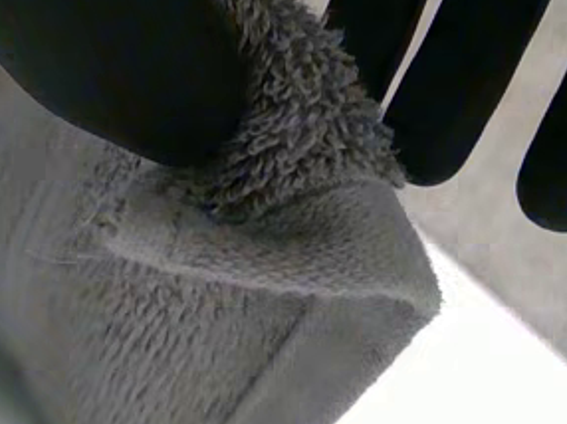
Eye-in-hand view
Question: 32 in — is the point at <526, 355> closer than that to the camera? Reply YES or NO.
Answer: YES

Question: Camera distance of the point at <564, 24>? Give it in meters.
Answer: 0.581

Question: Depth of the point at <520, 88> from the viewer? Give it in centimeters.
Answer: 60.1

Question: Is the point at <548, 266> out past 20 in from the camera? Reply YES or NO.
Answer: YES

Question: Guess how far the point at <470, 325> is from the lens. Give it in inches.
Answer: 21.3

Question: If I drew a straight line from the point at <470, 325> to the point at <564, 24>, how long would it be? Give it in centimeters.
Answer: 24.0

